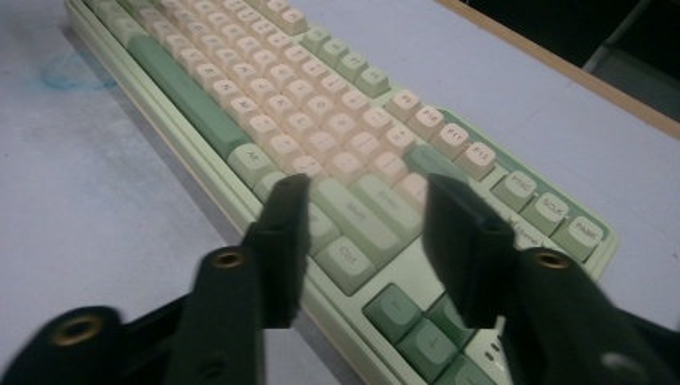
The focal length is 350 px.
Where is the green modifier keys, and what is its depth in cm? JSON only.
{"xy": [345, 257], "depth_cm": 15.0}
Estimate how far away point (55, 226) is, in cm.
16.3
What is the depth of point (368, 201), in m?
0.173
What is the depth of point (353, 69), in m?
0.230
